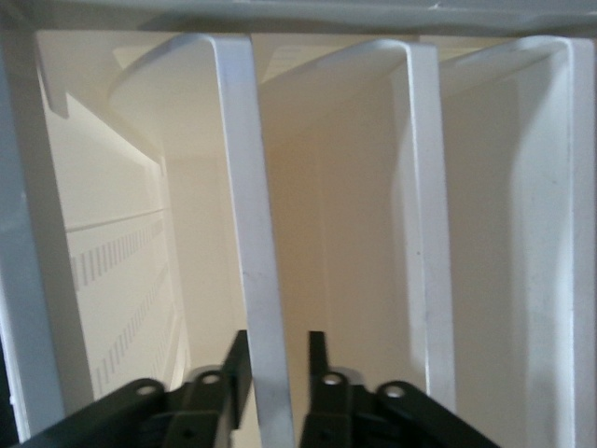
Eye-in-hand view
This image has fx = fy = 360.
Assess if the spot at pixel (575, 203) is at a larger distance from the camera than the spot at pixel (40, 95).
Yes.

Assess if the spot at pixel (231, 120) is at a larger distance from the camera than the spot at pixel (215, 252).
No.

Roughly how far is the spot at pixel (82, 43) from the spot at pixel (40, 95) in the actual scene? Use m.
About 0.024 meters.

